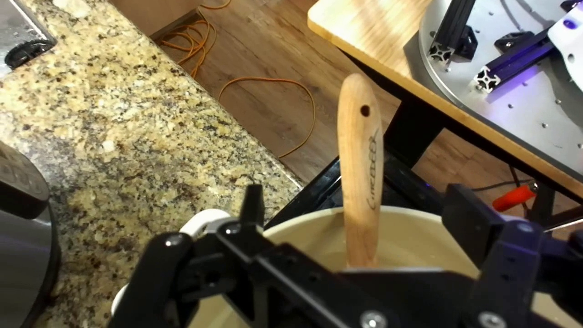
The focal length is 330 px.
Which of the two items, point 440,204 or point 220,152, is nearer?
point 440,204

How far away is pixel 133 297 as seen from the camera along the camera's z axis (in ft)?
0.277

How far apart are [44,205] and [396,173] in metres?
0.321

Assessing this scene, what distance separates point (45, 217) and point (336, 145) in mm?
1154

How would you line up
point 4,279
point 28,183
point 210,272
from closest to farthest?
point 210,272, point 4,279, point 28,183

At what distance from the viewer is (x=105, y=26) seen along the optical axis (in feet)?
1.530

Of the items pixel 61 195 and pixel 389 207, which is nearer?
pixel 389 207

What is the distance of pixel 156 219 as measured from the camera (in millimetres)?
358

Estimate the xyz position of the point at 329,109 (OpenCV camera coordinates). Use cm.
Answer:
(15.4, -23.9, 144.7)

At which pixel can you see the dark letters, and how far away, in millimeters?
(373,169), 168 millimeters

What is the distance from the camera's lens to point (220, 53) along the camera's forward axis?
1.556 m

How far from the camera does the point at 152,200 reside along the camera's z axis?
0.366 meters

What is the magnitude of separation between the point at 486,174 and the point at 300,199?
130.0 centimetres

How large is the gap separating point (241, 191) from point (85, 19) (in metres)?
0.345

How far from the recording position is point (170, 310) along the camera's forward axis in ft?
0.266

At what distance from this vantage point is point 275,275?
87 millimetres

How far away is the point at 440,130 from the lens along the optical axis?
50.1 centimetres

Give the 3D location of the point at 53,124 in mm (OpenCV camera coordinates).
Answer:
(-287, -48, 401)
